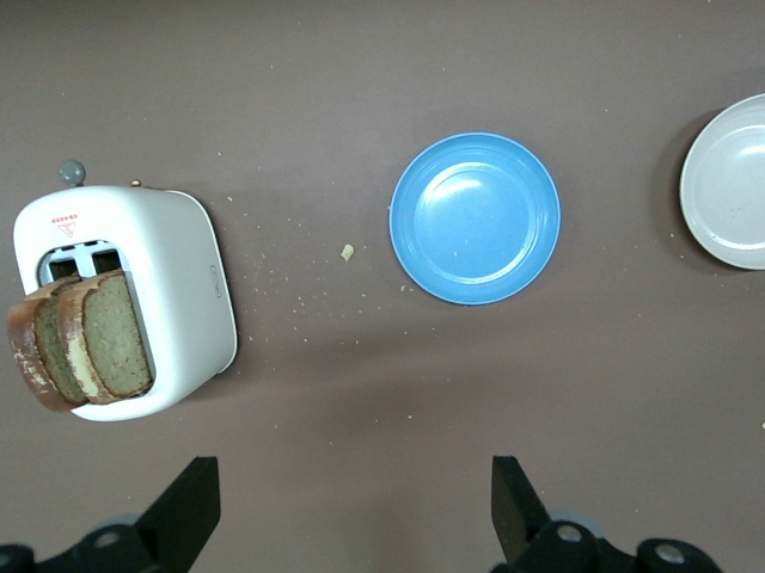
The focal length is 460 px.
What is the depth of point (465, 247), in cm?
55.8
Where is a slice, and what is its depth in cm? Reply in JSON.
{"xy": [104, 351], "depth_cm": 37.9}
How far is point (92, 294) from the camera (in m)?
0.37
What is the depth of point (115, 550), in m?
0.10
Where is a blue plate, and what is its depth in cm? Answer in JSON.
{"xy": [476, 205], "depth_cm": 55.1}
